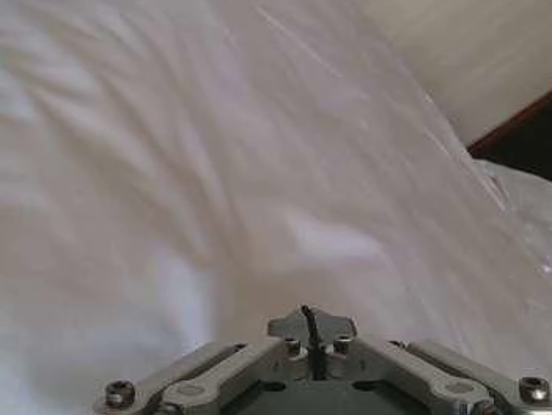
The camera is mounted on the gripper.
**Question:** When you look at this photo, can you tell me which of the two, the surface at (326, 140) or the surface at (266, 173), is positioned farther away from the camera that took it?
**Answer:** Looks like the surface at (326, 140).

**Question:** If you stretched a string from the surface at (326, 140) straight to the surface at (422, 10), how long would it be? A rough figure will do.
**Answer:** Around 3.12 m, point to point.

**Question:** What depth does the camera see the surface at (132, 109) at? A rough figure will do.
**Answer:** Maybe 0.29 m.

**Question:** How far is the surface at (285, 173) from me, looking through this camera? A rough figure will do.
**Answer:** The depth is 0.40 m.

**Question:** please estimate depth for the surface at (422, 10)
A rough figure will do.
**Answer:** Roughly 3.34 m.

